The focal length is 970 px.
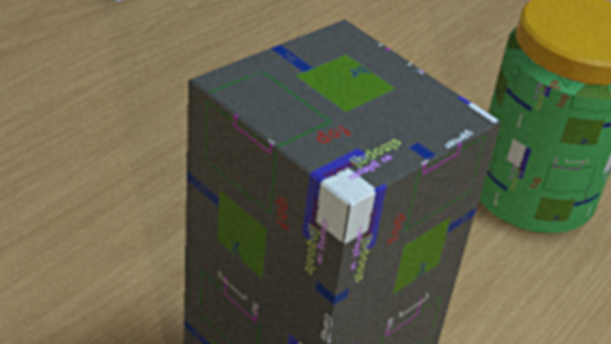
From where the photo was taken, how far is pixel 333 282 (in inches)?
11.88

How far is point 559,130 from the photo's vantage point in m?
0.516

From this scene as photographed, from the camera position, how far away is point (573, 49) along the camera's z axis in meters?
0.497

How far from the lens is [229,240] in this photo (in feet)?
1.117

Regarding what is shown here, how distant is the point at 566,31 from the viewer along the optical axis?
0.511 meters
